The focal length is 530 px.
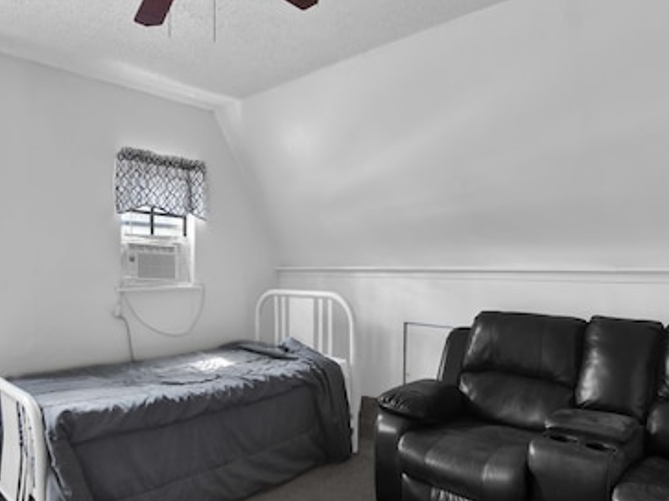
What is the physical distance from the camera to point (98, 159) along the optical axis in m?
3.40

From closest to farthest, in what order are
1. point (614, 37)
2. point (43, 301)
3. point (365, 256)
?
point (614, 37) → point (43, 301) → point (365, 256)

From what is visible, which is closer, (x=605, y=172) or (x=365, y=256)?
(x=605, y=172)

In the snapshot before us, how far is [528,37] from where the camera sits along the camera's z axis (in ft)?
9.05

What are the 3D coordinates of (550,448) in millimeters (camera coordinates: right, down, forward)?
(847, 804, 2214)

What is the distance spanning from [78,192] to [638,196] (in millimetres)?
3235

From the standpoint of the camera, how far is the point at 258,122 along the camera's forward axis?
13.1ft

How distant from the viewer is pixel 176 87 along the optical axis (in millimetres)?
3683

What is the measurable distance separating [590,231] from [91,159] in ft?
10.2

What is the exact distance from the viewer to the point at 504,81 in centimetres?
294

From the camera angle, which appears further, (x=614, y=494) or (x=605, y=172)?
(x=605, y=172)

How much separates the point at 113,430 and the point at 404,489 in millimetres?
1429

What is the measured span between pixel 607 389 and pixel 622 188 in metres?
1.07

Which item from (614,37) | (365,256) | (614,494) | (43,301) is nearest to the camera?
(614,494)

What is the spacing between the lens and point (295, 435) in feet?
10.2

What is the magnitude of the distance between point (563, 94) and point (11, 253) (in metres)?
3.12

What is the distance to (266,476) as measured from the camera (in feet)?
9.44

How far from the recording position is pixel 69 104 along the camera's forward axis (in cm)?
325

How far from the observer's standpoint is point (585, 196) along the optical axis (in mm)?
3151

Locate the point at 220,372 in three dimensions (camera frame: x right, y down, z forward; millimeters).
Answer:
(-707, 748, 3098)

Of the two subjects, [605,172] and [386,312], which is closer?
[605,172]

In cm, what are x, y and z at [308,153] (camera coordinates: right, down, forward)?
(-22, -70, 392)

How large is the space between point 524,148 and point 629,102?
0.53 m
